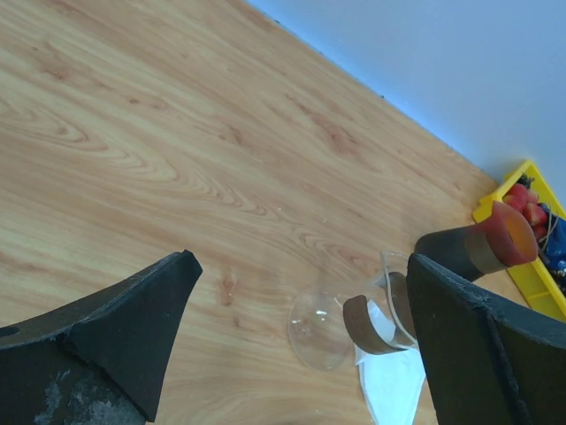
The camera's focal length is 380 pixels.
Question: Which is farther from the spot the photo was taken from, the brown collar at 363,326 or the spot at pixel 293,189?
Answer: The spot at pixel 293,189

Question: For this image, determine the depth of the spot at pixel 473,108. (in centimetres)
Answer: 68.0 centimetres

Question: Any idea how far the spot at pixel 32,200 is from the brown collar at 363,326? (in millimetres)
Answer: 280 millimetres

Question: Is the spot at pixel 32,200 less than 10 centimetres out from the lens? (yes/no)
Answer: No

